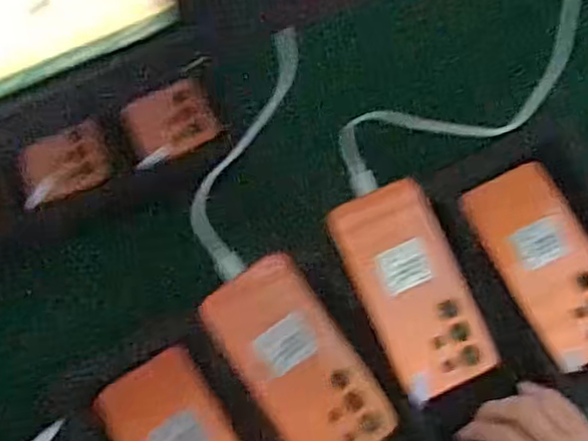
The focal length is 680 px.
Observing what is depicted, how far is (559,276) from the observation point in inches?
22.19

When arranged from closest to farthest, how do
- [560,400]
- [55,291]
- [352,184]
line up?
[560,400] → [352,184] → [55,291]

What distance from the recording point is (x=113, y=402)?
53.3 cm

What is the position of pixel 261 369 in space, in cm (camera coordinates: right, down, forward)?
(-2.5, 11.6, 53.4)

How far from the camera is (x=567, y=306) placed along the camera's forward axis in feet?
1.827

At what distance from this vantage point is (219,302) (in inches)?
21.20

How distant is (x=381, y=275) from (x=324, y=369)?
8.8 cm

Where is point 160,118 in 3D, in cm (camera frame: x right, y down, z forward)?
(-13.5, -10.4, 69.2)

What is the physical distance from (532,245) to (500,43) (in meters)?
0.173

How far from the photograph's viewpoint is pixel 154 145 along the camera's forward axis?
2.296 ft

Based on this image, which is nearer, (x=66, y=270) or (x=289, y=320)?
(x=289, y=320)

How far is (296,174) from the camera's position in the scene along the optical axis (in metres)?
0.553

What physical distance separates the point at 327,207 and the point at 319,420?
169mm

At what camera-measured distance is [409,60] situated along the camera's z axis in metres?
0.540

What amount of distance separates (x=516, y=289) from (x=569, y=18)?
22.2 cm

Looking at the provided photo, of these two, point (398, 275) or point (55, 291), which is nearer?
point (398, 275)

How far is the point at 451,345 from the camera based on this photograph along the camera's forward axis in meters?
0.547

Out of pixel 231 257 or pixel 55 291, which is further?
pixel 55 291

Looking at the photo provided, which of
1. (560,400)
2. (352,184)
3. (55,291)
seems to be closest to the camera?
(560,400)

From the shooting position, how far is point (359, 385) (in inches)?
21.05

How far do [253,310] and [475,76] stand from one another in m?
0.255

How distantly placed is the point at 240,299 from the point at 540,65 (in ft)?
0.964

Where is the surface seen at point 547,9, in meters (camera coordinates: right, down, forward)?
(0.187, -0.156, 0.488)
